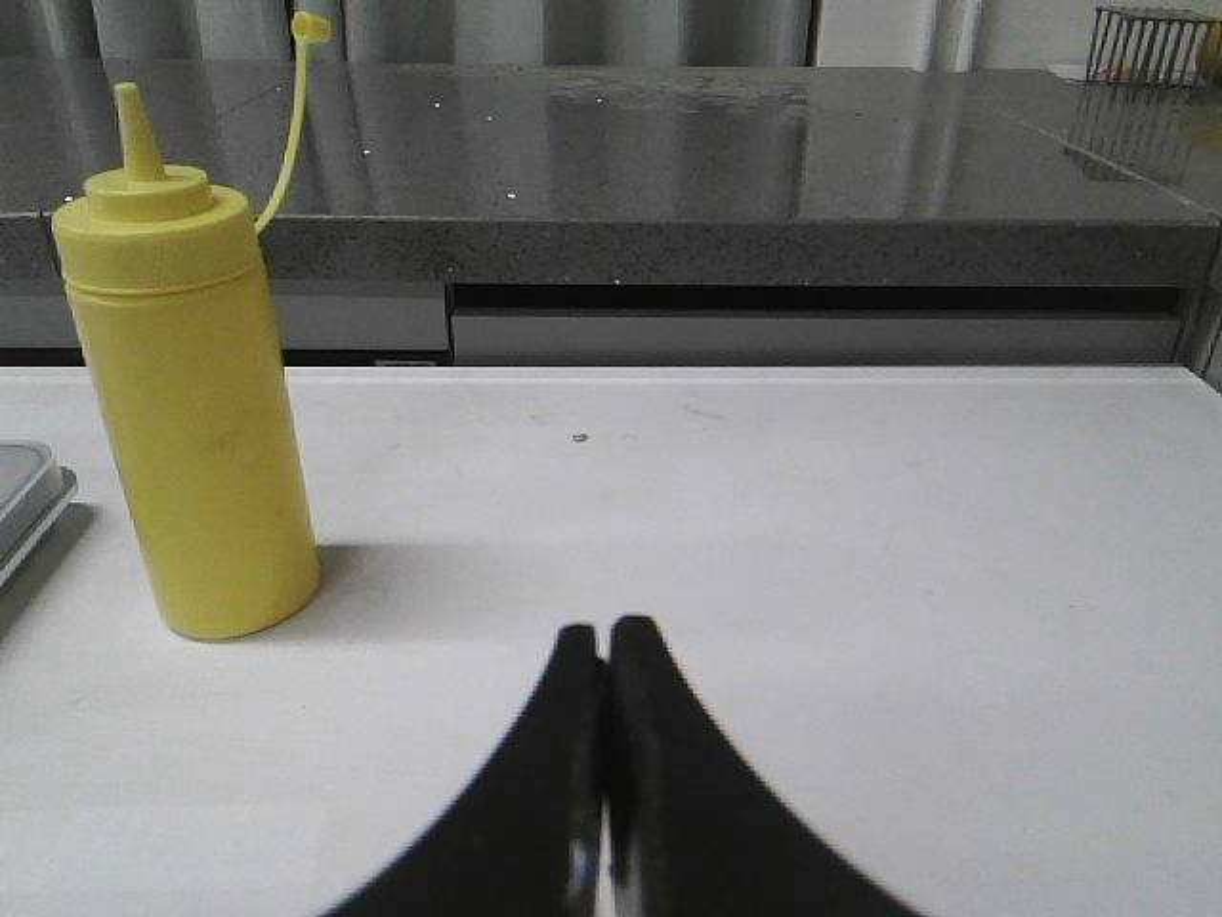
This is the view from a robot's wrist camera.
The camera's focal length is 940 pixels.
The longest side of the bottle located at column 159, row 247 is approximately 19.6 centimeters.
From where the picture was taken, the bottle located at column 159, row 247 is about 27.7 centimeters away.
